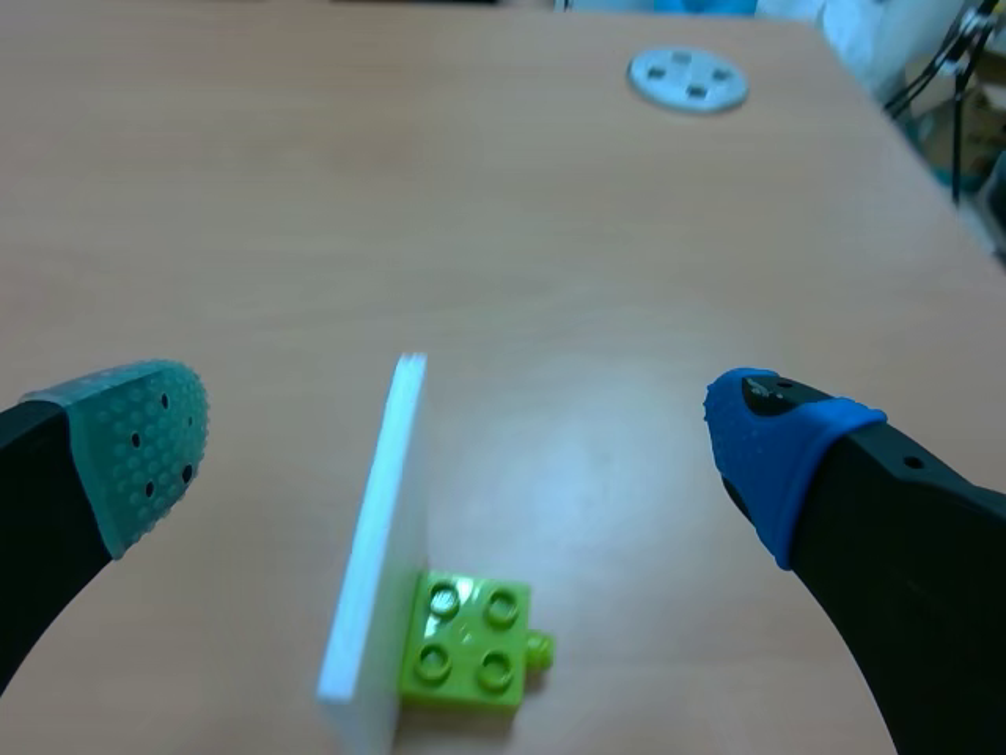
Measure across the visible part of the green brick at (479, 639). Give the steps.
Physical size ≈ 3.5 cm
Opposite edges: (470, 711), (487, 579)
Size in the image = sqrt((487 - 470)^2 + (711 - 579)^2) = 133 px
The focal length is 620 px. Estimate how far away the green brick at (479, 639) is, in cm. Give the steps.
Depth = focal length * physical size / size in the image = 620 * 3.5 / 133 = 16.3 cm
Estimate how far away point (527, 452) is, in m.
0.228
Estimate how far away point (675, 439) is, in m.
0.235
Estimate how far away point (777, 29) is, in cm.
43.7
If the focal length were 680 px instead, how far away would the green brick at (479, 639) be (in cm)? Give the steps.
Depth = focal length * physical size / size in the image = 680 * 3.5 / 133 = 17.9 cm
